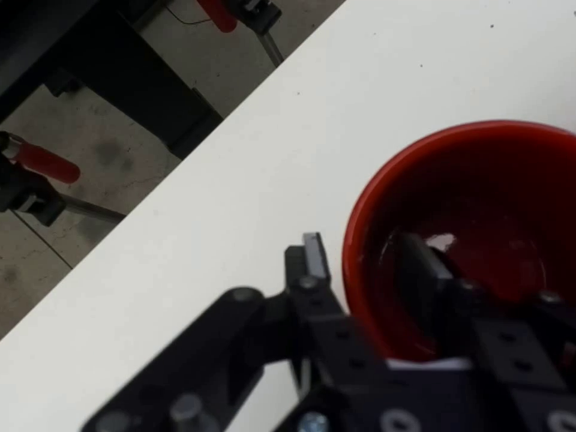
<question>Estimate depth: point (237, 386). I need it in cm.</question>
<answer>11.5cm from the camera.</answer>
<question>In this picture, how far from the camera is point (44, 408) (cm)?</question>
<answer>Somewhere near 24.5cm.</answer>
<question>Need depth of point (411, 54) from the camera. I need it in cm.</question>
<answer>About 23.2cm.</answer>
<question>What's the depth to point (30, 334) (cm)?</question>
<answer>The camera is 25.6cm from point (30, 334).</answer>
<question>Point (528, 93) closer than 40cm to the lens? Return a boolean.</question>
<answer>true</answer>
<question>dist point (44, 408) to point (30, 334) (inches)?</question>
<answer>Looks like 1.7in.</answer>
